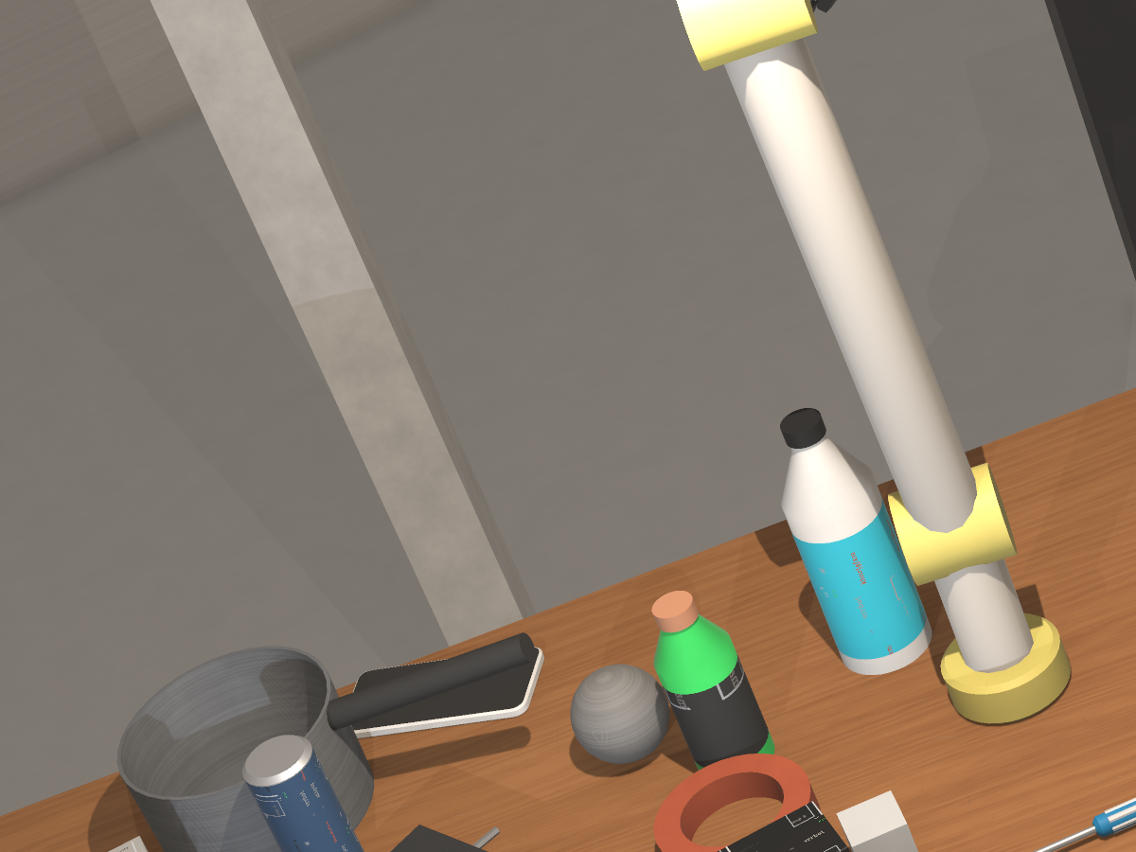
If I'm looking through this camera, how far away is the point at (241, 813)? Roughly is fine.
10 ft
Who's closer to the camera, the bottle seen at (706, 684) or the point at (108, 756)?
the bottle seen at (706, 684)
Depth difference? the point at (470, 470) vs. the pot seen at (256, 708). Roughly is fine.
4 ft
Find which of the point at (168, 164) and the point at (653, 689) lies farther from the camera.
the point at (168, 164)
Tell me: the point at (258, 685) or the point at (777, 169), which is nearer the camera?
the point at (777, 169)
